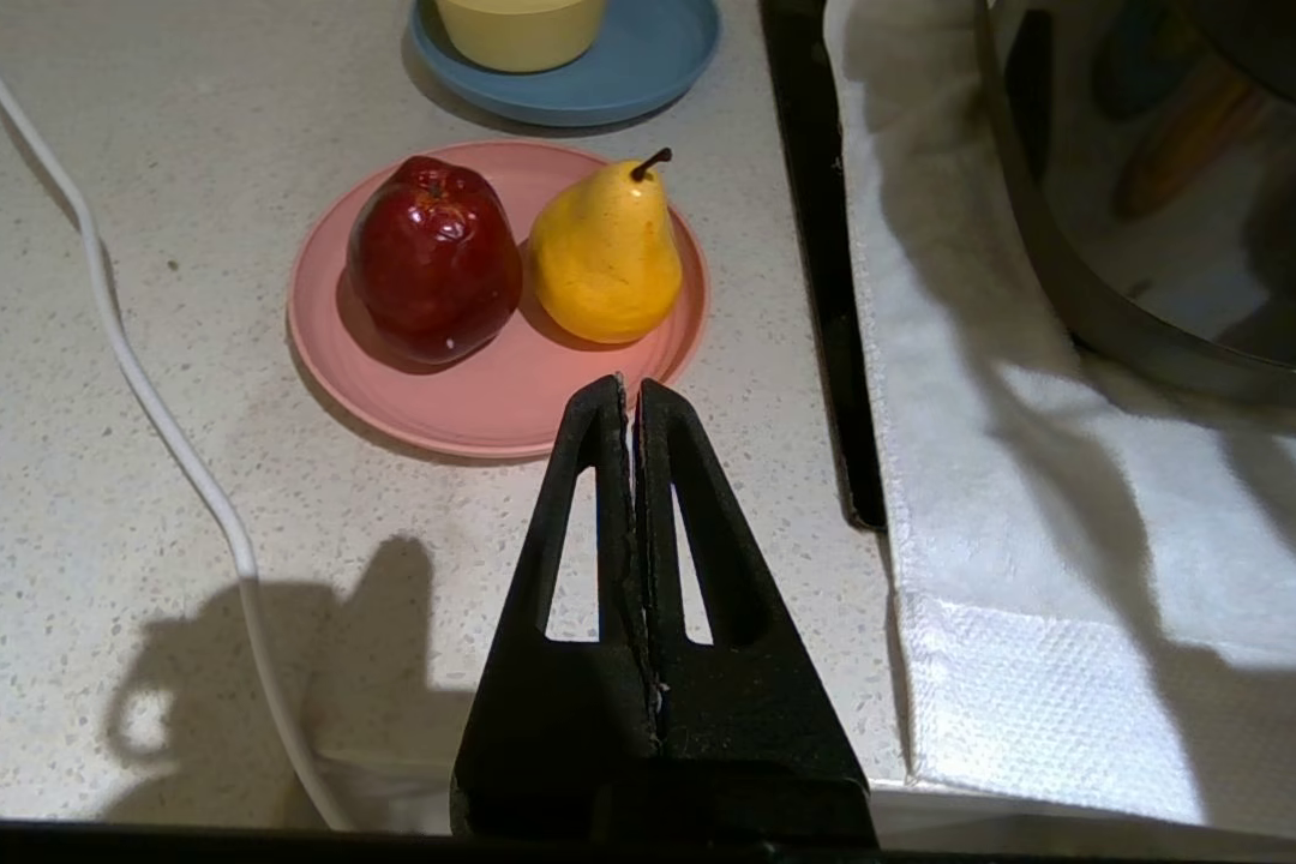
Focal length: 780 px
Q: Quick check: width of the apple at 433,257? No need to be exact. Reply in plain English.
A: I'd estimate 8 cm.
Q: What depth does the camera see the apple at 433,257 at? No need to be exact. Reply in plain English.
A: Somewhere near 31 cm.
Q: What's the 3D distance the apple at 433,257 to the plate at 484,409? No need to be exact. Reply in plain English.
A: They're about 8 cm apart.
